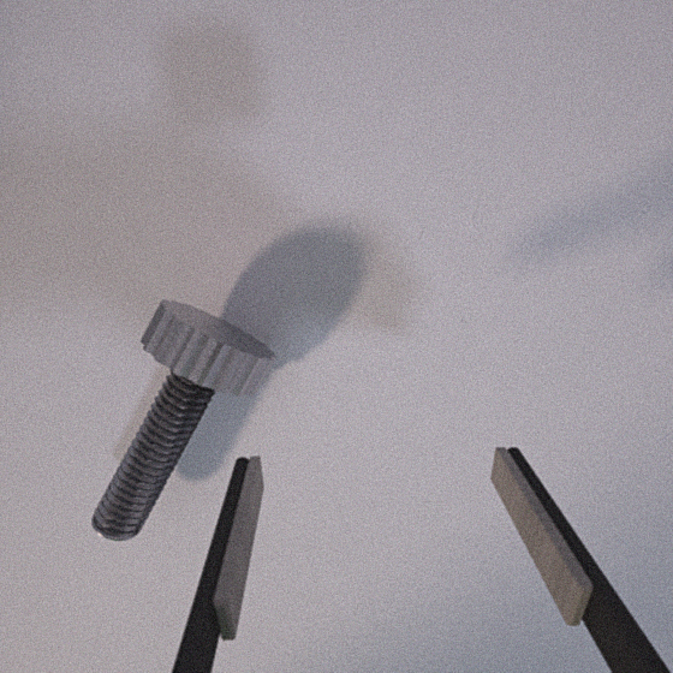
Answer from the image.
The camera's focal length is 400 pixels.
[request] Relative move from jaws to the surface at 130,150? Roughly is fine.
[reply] left by 4 in / up by 3 in / forward by 6 in
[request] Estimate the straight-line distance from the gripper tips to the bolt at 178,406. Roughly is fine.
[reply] 3 in
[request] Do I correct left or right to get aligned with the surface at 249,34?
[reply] left
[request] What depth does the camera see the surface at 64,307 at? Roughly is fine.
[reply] 8 in
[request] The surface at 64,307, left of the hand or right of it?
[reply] left
